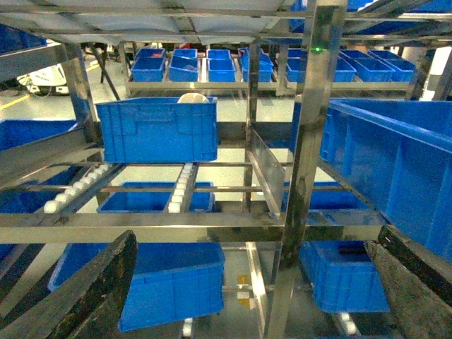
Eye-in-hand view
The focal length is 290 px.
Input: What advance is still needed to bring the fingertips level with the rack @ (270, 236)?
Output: It's 0.299 m.
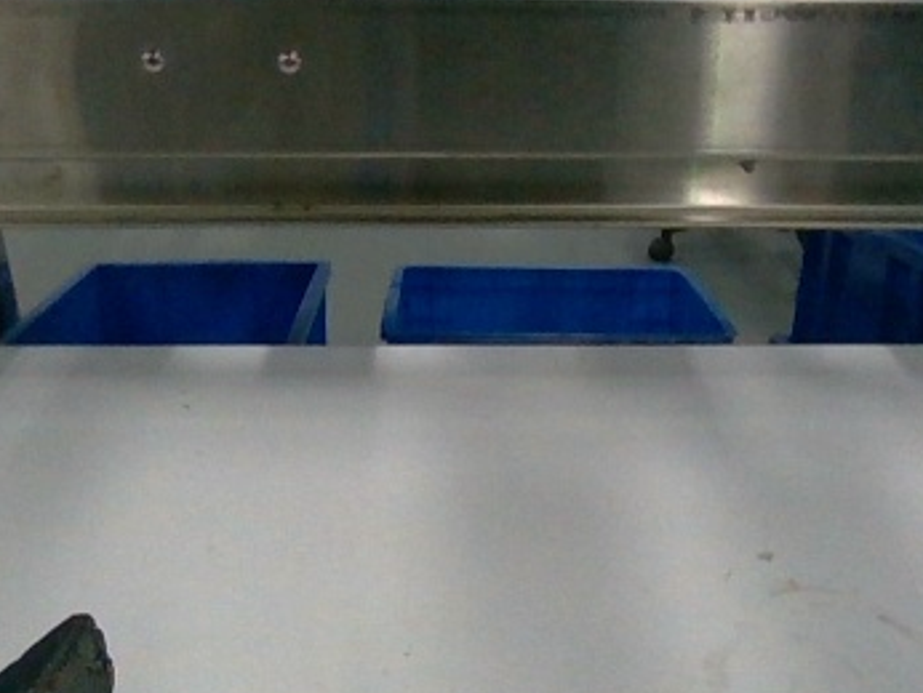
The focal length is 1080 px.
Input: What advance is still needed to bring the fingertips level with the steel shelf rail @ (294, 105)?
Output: It's 0.384 m.
